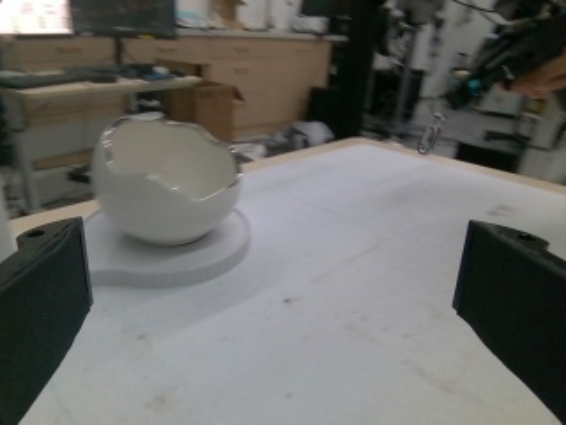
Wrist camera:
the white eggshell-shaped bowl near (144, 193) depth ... 30 centimetres
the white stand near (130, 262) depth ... 32 centimetres
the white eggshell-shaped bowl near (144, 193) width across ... 12 centimetres
